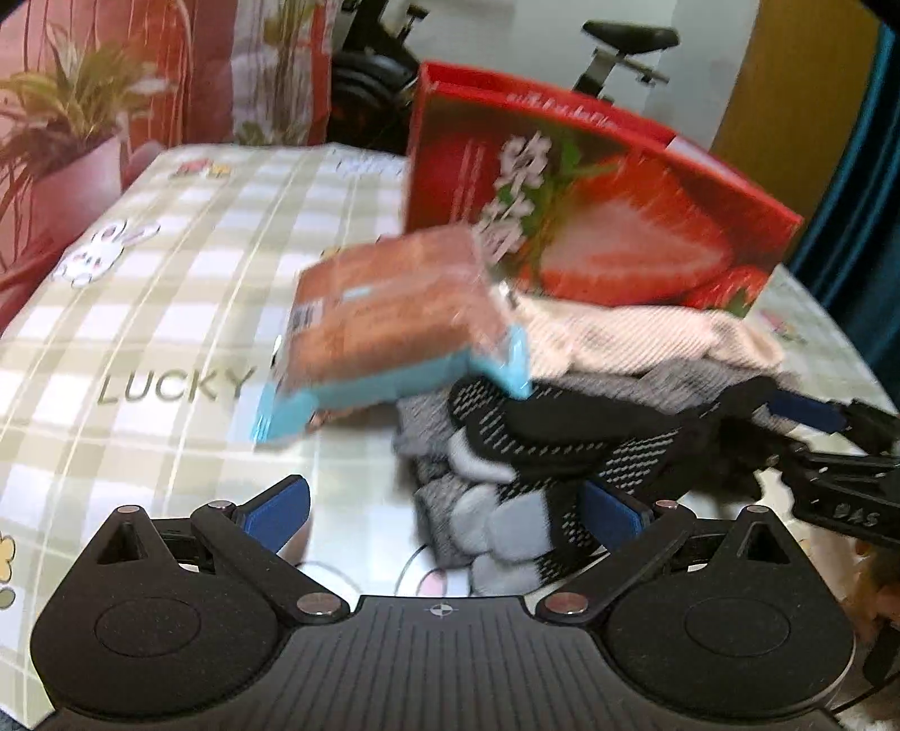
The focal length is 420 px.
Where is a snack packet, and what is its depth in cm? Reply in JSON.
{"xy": [392, 318], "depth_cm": 16.9}
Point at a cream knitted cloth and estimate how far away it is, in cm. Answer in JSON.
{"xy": [570, 336], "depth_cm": 22.5}
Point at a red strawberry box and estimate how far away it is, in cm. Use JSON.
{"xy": [585, 199], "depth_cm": 23.1}
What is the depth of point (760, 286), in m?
0.28
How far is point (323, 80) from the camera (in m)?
0.77
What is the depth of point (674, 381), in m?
0.21
